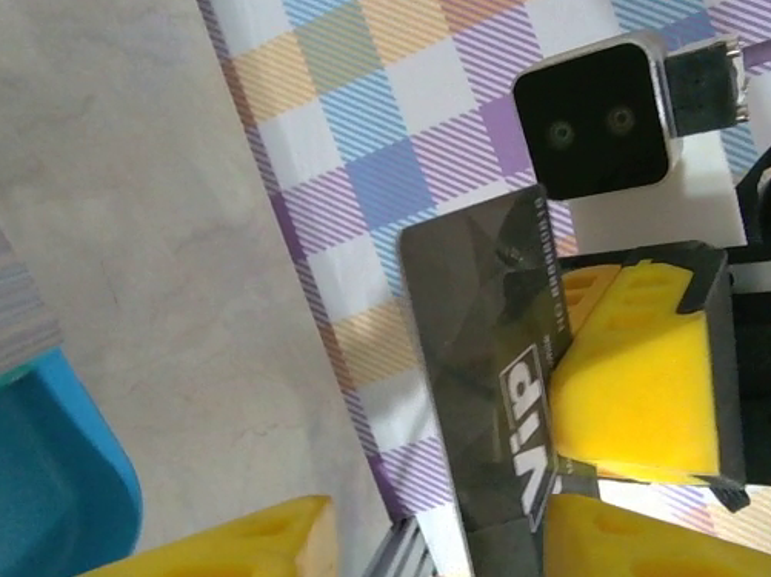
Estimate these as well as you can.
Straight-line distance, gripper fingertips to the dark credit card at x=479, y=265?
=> Approximately 0.041 m.
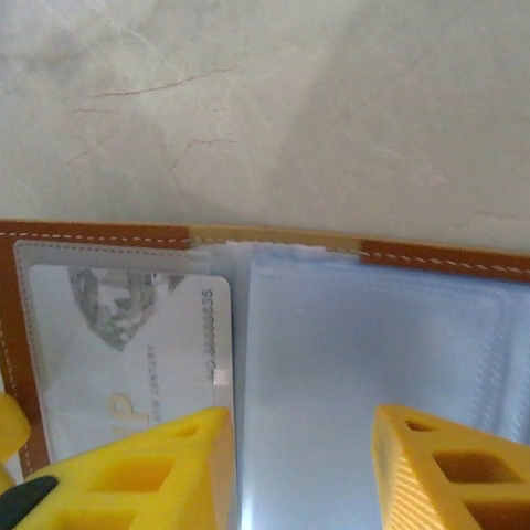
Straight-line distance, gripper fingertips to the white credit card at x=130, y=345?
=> Approximately 0.051 m.
